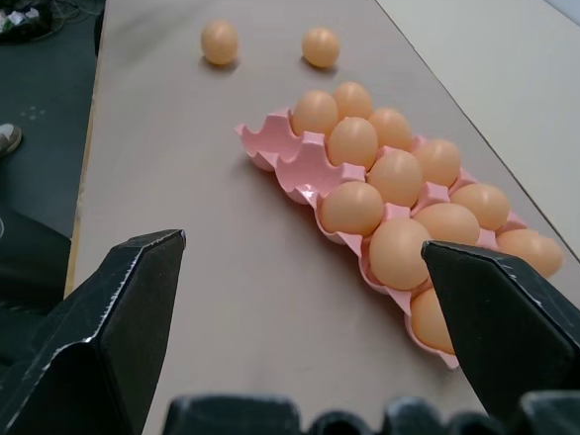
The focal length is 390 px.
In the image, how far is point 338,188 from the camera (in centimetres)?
26.9

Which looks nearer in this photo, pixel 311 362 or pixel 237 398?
pixel 237 398

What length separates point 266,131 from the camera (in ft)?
1.071

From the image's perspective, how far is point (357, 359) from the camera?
9.15 inches

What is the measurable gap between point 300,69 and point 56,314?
0.425m

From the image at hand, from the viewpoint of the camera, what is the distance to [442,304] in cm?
9.6

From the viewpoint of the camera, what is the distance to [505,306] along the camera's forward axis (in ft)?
0.234

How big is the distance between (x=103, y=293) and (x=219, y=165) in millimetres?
262

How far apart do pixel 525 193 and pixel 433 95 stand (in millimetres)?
155

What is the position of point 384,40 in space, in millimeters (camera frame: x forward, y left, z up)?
(531, -128, 240)

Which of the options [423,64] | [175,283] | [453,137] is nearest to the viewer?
[175,283]

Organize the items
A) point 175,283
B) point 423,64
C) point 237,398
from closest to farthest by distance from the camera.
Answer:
point 237,398 → point 175,283 → point 423,64

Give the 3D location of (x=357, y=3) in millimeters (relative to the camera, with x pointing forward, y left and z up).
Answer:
(603, -104, 330)

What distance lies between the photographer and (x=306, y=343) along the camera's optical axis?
23.3 cm

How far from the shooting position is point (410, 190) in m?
0.284

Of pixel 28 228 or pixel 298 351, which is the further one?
pixel 28 228

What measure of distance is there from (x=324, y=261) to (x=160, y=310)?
20.3 cm

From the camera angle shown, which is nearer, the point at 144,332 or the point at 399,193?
the point at 144,332

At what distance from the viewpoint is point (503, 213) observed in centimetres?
28.2

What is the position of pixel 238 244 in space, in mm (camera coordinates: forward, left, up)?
(271, 36, -19)

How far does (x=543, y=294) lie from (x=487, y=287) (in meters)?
0.011

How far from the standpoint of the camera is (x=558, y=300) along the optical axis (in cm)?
6.6

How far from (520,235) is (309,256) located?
0.145 meters
